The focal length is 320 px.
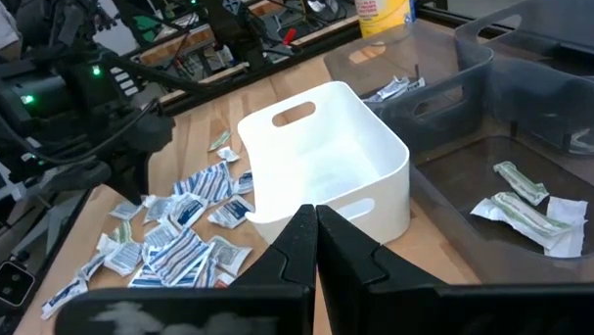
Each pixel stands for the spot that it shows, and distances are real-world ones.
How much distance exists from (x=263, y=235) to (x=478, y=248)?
14.8 centimetres

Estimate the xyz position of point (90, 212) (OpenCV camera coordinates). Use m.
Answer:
(-0.337, 0.073, 0.509)

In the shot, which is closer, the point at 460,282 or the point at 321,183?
the point at 460,282

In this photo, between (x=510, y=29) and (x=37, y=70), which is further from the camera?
(x=510, y=29)

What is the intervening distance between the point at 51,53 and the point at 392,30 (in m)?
0.44

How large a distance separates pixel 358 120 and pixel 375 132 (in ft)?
0.17

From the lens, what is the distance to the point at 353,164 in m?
0.38

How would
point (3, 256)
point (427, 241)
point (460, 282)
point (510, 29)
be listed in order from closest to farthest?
point (460, 282) < point (427, 241) < point (510, 29) < point (3, 256)

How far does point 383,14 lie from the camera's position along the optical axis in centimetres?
60.0

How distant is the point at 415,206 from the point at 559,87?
14.8 centimetres

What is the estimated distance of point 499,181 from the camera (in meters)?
0.29

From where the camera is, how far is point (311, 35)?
0.79 meters

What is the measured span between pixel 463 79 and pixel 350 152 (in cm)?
14.6

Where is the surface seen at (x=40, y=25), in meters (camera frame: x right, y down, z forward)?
(-0.275, -0.152, 0.332)

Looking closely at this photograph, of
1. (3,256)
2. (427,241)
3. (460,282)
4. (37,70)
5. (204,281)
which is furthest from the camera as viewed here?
(3,256)

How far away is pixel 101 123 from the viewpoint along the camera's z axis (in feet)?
1.27

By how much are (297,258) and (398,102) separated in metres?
0.26

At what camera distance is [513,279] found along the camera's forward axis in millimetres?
190

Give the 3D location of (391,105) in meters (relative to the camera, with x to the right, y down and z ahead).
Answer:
(0.089, -0.058, 0.300)

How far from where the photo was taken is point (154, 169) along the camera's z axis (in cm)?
55.0

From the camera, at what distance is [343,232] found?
8.3 cm

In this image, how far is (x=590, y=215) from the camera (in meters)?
0.24

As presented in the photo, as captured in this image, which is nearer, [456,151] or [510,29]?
[456,151]
